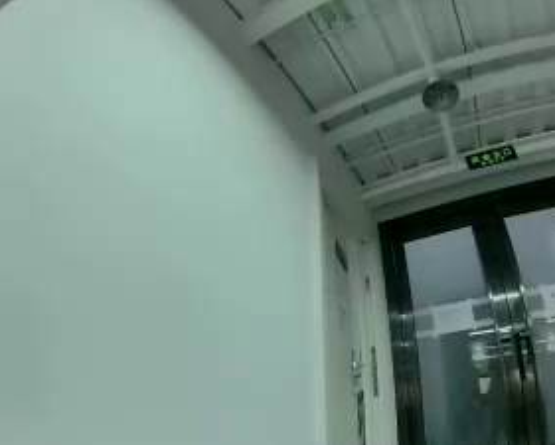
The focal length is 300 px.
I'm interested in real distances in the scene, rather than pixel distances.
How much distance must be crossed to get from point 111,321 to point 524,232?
2751 mm

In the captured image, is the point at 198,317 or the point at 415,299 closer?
the point at 198,317

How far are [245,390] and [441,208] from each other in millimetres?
2366

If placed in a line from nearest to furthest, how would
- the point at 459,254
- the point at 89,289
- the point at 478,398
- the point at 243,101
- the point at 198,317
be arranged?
the point at 89,289 < the point at 198,317 < the point at 243,101 < the point at 478,398 < the point at 459,254

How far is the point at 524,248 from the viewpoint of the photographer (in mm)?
1935

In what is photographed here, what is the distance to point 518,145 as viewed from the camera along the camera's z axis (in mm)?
1858

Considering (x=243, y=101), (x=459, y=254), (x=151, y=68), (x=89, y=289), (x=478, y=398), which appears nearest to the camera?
(x=89, y=289)

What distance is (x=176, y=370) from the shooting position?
2.011 feet

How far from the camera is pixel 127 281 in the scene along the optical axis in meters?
0.61

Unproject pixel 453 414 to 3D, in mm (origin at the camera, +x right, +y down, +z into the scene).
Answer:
(1281, 1334, 1614)

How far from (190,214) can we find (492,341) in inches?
86.38

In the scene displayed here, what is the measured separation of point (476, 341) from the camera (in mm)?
1795

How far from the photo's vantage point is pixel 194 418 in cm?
59.0

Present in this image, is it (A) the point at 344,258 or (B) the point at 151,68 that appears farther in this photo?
(A) the point at 344,258

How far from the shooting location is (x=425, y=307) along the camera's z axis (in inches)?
84.35

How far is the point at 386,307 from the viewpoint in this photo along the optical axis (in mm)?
2125

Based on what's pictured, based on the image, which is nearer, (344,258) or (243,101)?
(243,101)

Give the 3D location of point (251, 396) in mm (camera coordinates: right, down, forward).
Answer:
(-86, 492, 759)

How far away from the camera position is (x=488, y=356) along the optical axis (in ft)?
5.54

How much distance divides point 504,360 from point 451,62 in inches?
78.62

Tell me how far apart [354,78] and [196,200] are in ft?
4.43

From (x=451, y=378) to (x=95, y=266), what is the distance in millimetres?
2291

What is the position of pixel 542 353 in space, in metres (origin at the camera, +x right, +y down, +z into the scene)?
(1.895, 0.812, 1.492)
